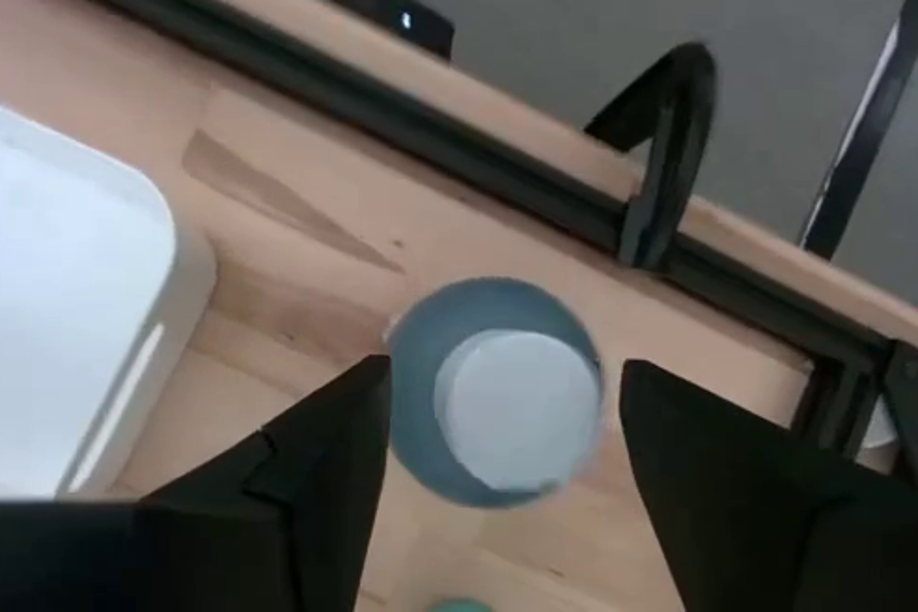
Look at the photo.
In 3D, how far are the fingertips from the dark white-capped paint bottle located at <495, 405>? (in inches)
0.3 inches
